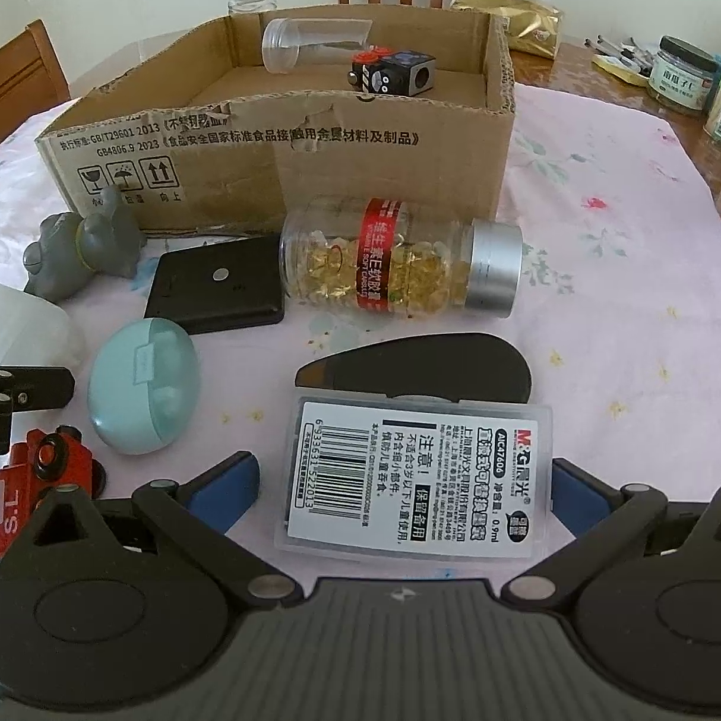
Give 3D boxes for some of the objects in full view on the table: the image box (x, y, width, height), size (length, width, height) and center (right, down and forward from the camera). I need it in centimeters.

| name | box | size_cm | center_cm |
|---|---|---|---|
| light blue oval case | [87, 318, 114, 137] | [5.2, 4.9, 2.2] | [-8.6, 1.2, 16.3] |

